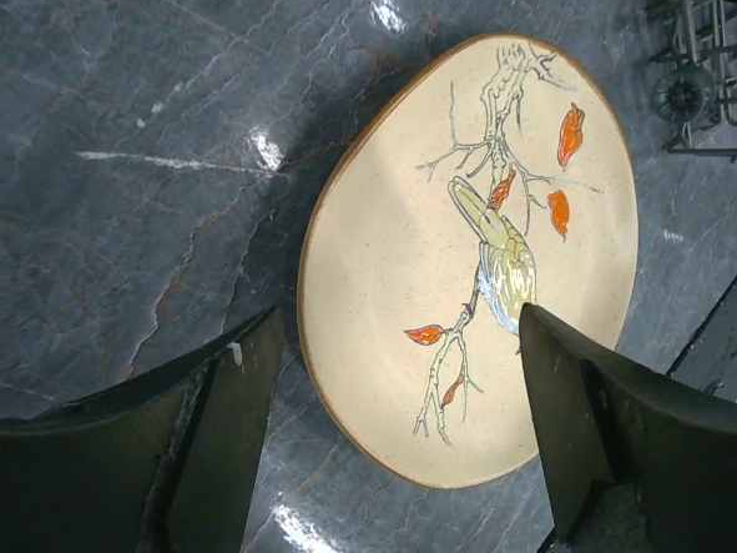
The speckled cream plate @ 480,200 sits 10 cm from the gripper's fingertips.
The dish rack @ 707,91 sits 23 cm from the gripper's fingertips.
